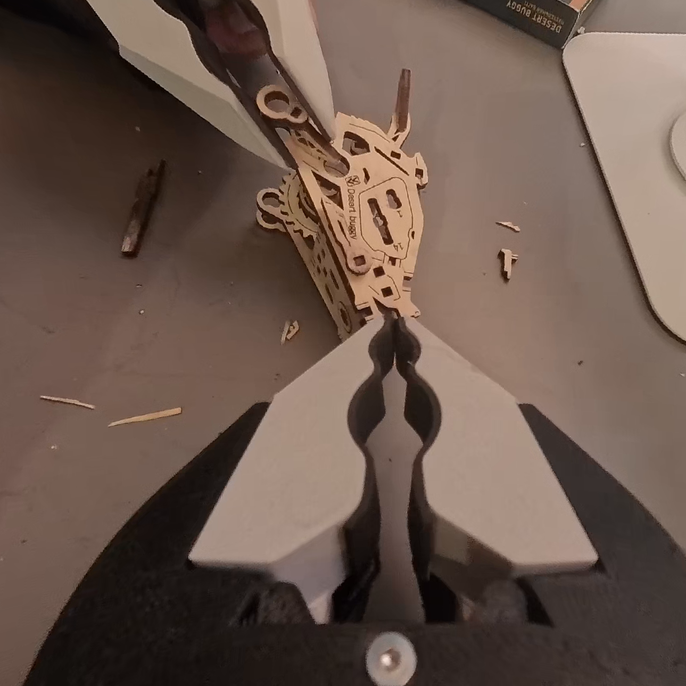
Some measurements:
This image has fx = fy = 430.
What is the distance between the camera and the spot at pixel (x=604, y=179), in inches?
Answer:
approx. 8.8 inches
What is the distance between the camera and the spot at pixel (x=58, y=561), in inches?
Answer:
approx. 6.3 inches
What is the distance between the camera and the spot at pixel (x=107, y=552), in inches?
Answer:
approx. 2.7 inches
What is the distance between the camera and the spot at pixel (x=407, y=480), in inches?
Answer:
approx. 6.6 inches
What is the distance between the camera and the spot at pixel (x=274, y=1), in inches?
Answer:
approx. 5.6 inches
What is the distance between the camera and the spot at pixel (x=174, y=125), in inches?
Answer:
approx. 9.7 inches
